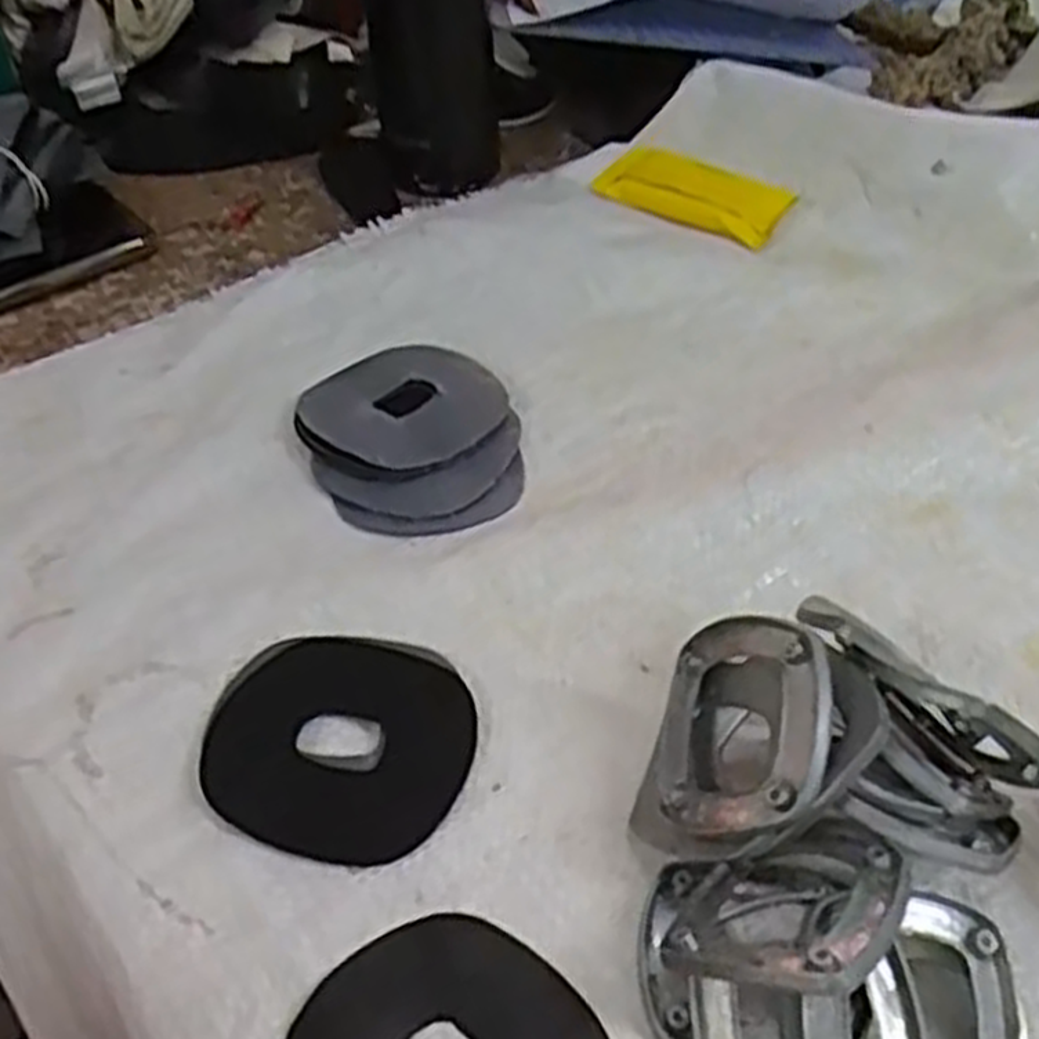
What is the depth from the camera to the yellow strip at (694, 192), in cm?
58.7
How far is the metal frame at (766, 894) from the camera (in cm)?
28.5
